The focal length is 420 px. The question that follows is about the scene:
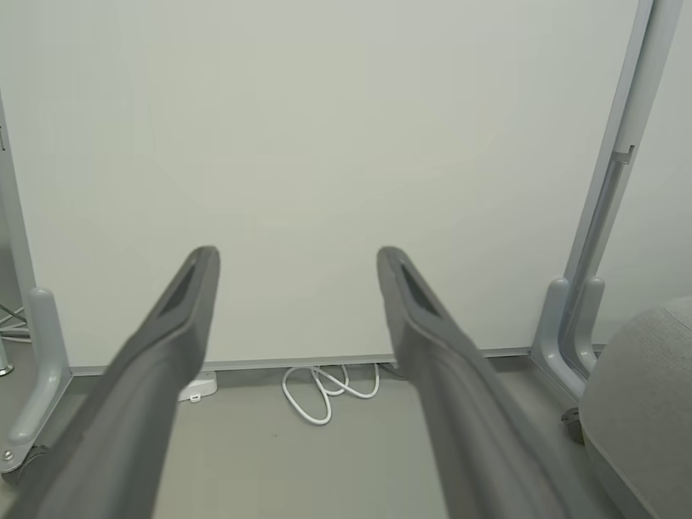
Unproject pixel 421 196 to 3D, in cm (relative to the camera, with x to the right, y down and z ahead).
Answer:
(13.1, -10.9, 72.6)

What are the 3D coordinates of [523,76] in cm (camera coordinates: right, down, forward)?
(28.5, -29.4, 66.8)

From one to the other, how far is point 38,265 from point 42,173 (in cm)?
16.1

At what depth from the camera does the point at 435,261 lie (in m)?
0.79

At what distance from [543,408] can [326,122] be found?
2.321 feet

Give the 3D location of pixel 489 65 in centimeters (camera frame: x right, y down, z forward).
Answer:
(22.7, -30.6, 65.0)

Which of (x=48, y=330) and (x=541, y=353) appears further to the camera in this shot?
(x=541, y=353)

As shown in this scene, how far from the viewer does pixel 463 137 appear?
2.275 feet

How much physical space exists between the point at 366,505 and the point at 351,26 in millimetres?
719

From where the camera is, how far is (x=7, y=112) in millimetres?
545

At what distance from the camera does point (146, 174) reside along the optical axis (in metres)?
0.62

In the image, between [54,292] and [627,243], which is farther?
[627,243]

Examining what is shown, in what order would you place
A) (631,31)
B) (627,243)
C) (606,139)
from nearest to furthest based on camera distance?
1. (631,31)
2. (606,139)
3. (627,243)

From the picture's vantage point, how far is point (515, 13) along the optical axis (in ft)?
2.04

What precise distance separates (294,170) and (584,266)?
61.3 cm

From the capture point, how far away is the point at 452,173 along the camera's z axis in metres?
0.72

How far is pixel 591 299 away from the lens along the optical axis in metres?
0.89

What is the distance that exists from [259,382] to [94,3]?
72.2cm

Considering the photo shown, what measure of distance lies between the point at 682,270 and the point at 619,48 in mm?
505

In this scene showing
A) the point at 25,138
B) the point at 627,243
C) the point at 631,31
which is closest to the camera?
the point at 25,138

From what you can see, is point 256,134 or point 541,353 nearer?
point 256,134

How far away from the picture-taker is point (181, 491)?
63.8 cm

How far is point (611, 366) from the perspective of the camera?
629 millimetres
